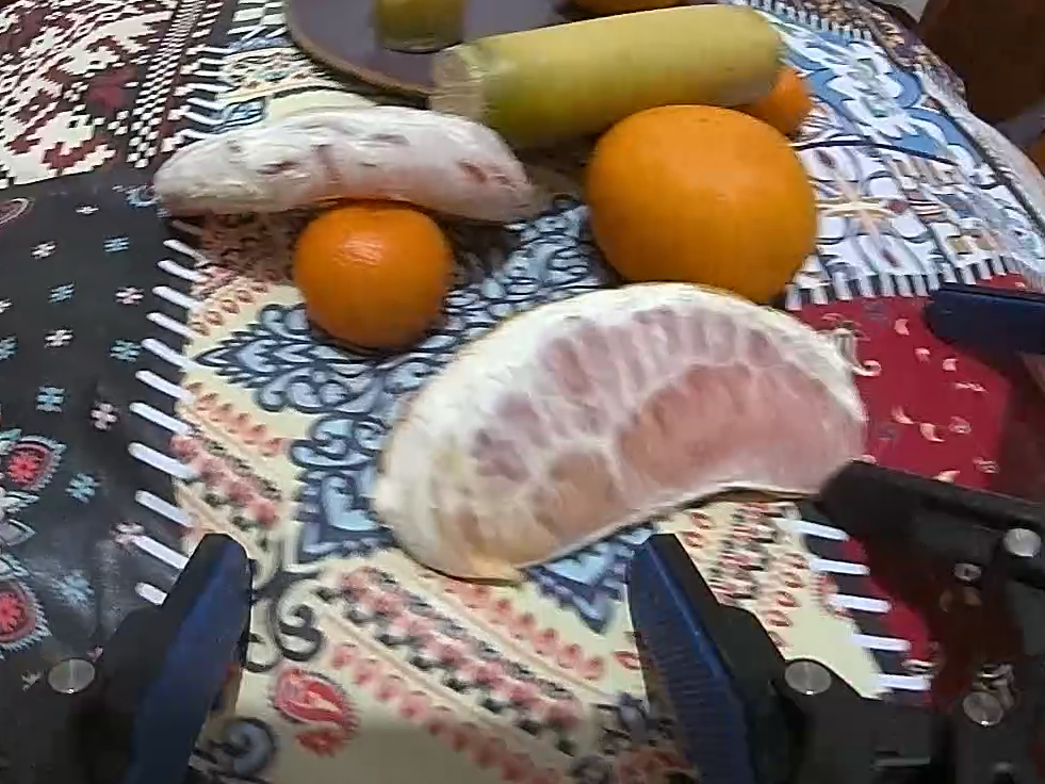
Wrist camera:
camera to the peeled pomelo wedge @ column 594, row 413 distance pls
~0.125 metres.

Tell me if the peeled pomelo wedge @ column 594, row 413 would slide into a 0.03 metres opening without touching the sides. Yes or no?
No.

